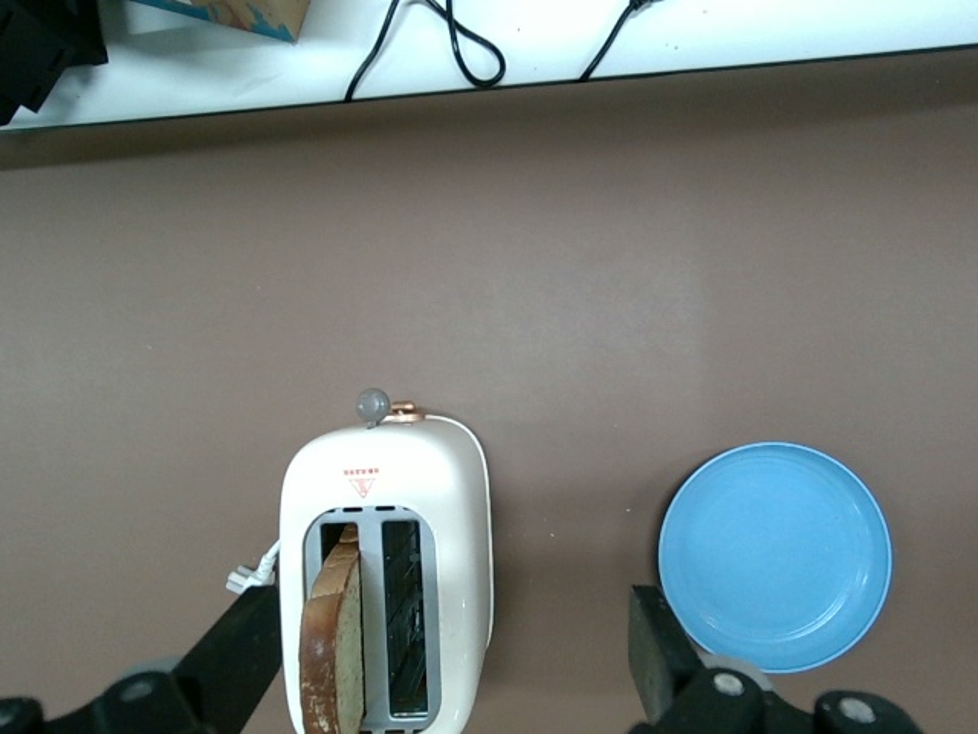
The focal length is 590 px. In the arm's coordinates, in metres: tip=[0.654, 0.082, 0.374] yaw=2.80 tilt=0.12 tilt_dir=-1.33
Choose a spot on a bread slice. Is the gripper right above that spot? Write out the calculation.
Bread slice: at (330, 638)
Where the gripper would land: (513, 446)
Offset right in the picture ≈ -0.092 m
Offset up in the picture ≈ -0.078 m
Picture right, in the arm's axes = (cos(yaw), sin(yaw)) = (cos(2.80), sin(2.80)) = (-0.942, 0.335)
Picture up, in the arm's axes = (-sin(yaw), cos(yaw)) = (-0.335, -0.942)
Move = offset right × picture right + offset up × picture up = -0.092 × (-0.942, 0.335) + (-0.078) × (-0.335, -0.942) = (0.113, 0.043) m
Goal = tip + move = (0.654, 0.082) + (0.113, 0.043) = (0.767, 0.125) m
Distance to move = √(0.113² + 0.043²) = 0.121 m
Lined up (within 0.02 m)? 0.121 ≥ 0.02, so no
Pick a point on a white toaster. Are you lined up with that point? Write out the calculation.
White toaster: at (405, 477)
Where the gripper would land: (513, 446)
Offset right in the picture ≈ -0.064 m
Offset up in the picture ≈ -0.002 m
Picture right, in the arm's axes = (cos(yaw), sin(yaw)) = (cos(2.80), sin(2.80)) = (-0.942, 0.335)
Picture up, in the arm's axes = (-sin(yaw), cos(yaw)) = (-0.335, -0.942)
Move = offset right × picture right + offset up × picture up = -0.064 × (-0.942, 0.335) + (-0.002) × (-0.335, -0.942) = (0.061, -0.020) m
Goal = tip + move = (0.654, 0.082) + (0.061, -0.020) = (0.715, 0.062) m
Distance to move = √(0.061² + (-0.020)²) = 0.064 m
Lined up (within 0.02 m)? 0.064 ≥ 0.02, so no
